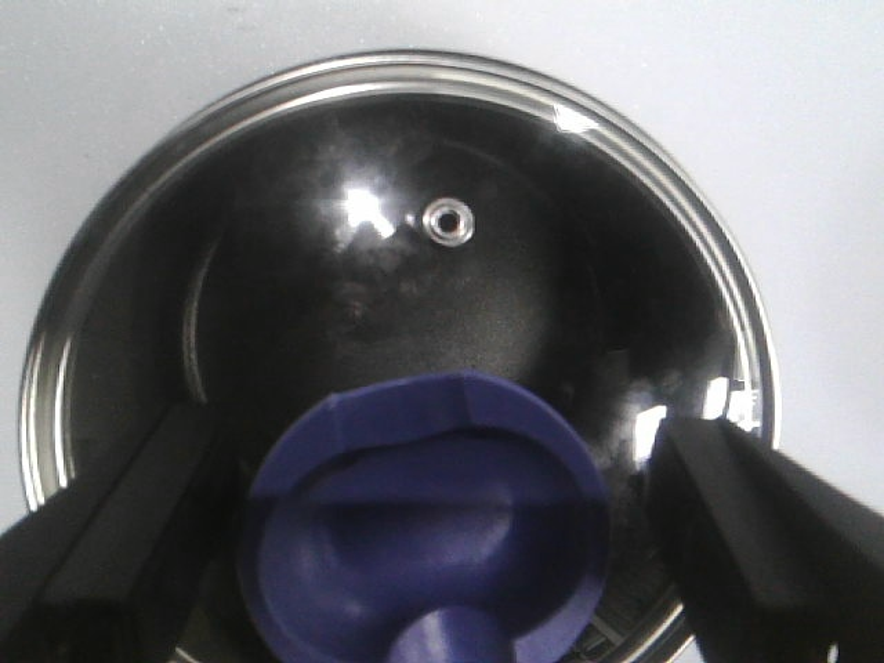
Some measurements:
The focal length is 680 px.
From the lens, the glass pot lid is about 23 centimeters away.
